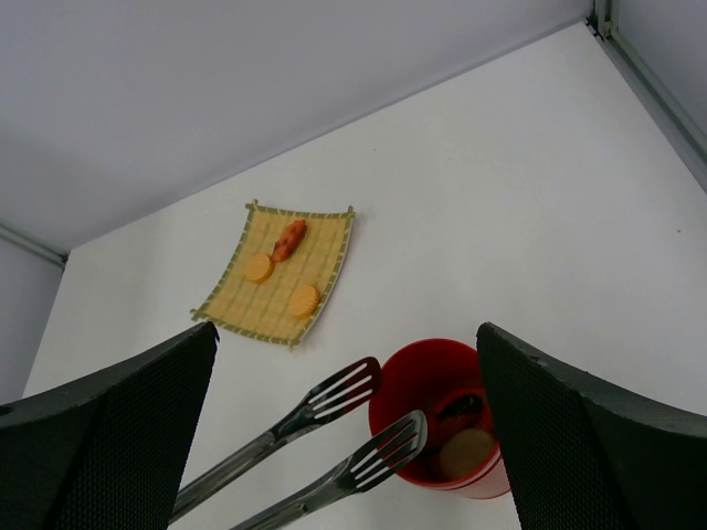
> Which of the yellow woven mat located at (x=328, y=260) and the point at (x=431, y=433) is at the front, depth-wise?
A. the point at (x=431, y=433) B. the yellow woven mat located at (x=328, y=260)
A
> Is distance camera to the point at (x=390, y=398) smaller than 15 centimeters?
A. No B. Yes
A
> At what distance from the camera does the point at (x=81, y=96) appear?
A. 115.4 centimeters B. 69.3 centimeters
B
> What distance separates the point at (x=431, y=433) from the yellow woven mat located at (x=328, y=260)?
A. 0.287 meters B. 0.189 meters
A
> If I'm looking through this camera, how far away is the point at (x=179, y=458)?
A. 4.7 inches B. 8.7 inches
A
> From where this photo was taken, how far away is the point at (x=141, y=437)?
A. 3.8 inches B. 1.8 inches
A
